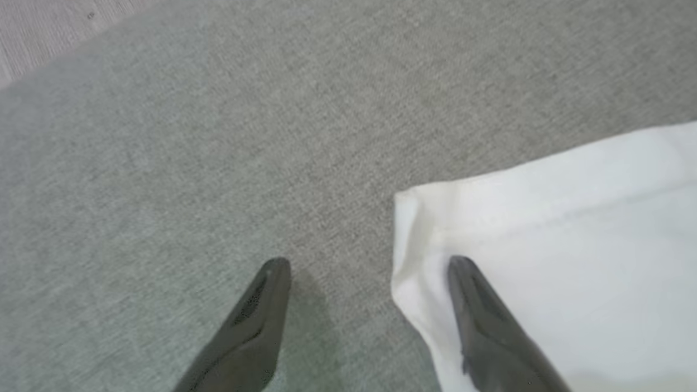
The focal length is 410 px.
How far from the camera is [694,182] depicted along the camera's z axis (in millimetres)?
107

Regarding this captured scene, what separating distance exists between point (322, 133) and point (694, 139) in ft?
0.35

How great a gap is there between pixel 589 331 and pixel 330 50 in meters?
0.11

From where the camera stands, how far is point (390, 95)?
0.407 ft

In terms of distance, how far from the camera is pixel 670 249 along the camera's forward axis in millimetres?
102

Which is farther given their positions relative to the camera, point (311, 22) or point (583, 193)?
point (311, 22)

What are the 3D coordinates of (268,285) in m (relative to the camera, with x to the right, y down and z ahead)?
(-0.018, 0.020, 0.091)

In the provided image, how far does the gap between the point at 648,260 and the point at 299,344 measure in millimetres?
95

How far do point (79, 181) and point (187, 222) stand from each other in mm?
40

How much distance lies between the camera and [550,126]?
0.12 m

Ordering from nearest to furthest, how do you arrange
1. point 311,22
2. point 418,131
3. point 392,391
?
point 392,391, point 418,131, point 311,22

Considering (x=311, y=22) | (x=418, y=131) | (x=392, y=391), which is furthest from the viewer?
(x=311, y=22)

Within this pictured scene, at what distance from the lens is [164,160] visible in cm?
12.5

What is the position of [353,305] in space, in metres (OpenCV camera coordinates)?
(0.001, 0.029, 0.104)

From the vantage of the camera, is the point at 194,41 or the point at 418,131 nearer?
the point at 418,131

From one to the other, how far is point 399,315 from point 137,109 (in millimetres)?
105

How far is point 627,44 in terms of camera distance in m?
0.12

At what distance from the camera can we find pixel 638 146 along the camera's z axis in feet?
0.36

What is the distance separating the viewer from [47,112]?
14.2 cm

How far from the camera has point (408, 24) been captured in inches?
5.24

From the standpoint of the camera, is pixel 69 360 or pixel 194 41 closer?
pixel 69 360

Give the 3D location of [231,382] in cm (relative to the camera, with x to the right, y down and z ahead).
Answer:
(-2.0, 3.2, 6.7)

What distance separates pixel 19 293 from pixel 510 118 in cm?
15.0
